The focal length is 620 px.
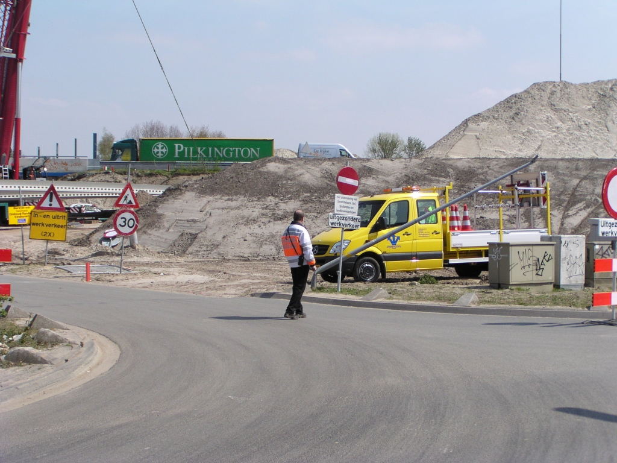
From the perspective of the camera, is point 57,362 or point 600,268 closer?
point 57,362

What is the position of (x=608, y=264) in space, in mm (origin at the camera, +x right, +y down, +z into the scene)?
(4841, 530, 9953)

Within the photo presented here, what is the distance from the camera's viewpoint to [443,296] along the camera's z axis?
1254 centimetres

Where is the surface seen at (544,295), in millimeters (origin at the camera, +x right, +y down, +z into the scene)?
(4782, 1289, 12492)

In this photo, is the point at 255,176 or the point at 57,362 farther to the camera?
the point at 255,176

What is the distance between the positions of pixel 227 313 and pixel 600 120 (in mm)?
54868

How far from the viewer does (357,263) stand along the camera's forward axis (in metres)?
15.6

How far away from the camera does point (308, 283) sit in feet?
50.3

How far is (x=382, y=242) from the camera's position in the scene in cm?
1590

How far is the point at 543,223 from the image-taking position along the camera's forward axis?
29719mm

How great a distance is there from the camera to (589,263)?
13953 mm

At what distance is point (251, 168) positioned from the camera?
35938mm

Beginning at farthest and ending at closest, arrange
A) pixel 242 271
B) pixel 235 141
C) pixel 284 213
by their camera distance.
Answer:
pixel 235 141 → pixel 284 213 → pixel 242 271

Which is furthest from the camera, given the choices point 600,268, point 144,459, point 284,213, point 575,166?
point 575,166

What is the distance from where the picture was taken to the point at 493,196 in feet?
106

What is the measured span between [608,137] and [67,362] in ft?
187

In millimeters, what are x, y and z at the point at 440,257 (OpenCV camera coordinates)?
(3511, 683, 16438)

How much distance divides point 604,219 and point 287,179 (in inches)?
1004

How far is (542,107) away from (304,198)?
35023 millimetres

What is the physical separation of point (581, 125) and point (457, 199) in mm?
47736

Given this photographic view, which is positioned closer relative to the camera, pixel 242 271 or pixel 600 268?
pixel 600 268

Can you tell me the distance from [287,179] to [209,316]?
24122 mm

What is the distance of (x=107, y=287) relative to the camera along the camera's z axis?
16.0m
